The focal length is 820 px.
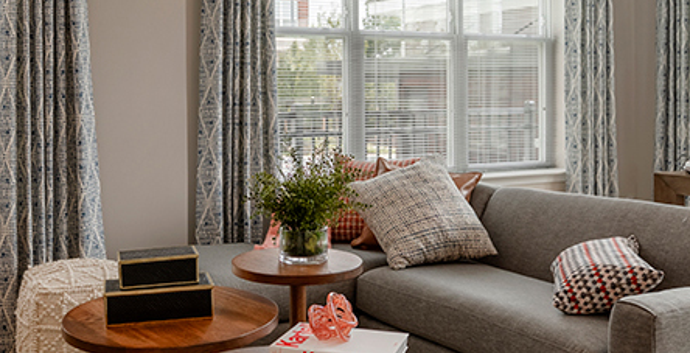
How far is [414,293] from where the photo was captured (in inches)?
120

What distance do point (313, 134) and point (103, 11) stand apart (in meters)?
1.42

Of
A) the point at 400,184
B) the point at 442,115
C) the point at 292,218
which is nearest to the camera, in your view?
the point at 292,218

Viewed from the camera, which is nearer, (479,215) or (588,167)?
(479,215)

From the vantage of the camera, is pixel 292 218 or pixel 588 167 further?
pixel 588 167

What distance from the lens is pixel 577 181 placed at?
528 centimetres

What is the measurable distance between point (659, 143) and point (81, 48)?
370 centimetres

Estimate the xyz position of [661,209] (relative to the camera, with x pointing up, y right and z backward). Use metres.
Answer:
(-0.11, 1.11, -3.00)

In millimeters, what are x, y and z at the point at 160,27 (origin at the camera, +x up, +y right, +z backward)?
(681, -841, -3640)

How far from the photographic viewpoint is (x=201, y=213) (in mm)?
3940

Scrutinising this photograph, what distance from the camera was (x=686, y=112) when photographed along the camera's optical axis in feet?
17.0

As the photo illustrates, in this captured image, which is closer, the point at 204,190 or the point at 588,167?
the point at 204,190

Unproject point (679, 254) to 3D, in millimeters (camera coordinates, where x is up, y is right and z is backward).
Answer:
(-246, 1091, -2809)

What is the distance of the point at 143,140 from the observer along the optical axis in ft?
12.0

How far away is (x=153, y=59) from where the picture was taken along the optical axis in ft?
11.9

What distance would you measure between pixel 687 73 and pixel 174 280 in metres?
4.03

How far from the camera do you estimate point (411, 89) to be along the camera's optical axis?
4822mm

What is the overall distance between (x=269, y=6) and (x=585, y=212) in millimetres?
1830

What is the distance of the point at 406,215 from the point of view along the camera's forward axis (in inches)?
135

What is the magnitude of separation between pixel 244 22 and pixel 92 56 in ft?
2.70

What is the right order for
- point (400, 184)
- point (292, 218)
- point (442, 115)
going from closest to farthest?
1. point (292, 218)
2. point (400, 184)
3. point (442, 115)

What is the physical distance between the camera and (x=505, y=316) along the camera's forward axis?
2639 mm

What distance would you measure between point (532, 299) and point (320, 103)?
2016mm
